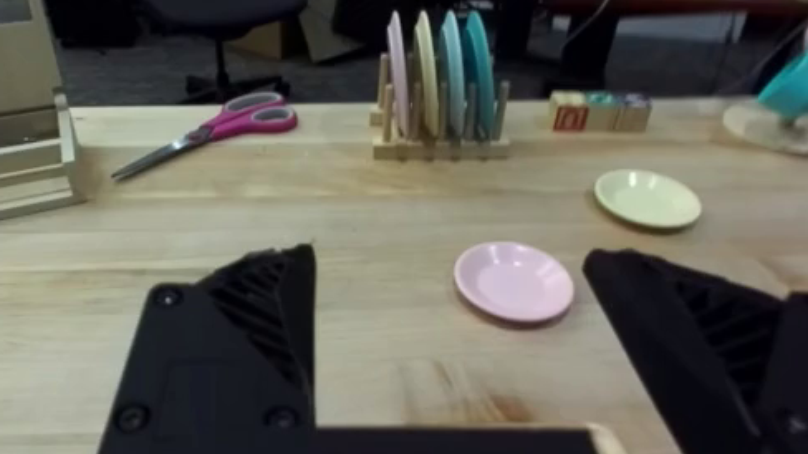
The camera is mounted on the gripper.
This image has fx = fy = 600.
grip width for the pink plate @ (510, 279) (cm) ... 7.9
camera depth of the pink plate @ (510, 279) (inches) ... 16.8
